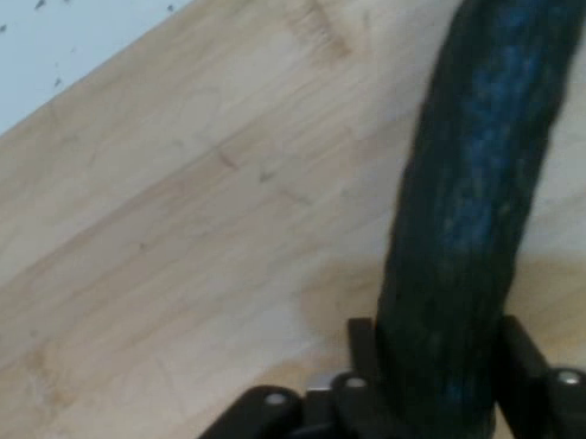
- measured depth of the long dark green cucumber @ (481, 199): 15.9 centimeters
- Euclidean the long dark green cucumber @ (481, 199)–the spot at pixel (202, 154): 10.8 centimeters
- further back: the spot at pixel (448, 427) or the spot at pixel (584, 320): the spot at pixel (584, 320)
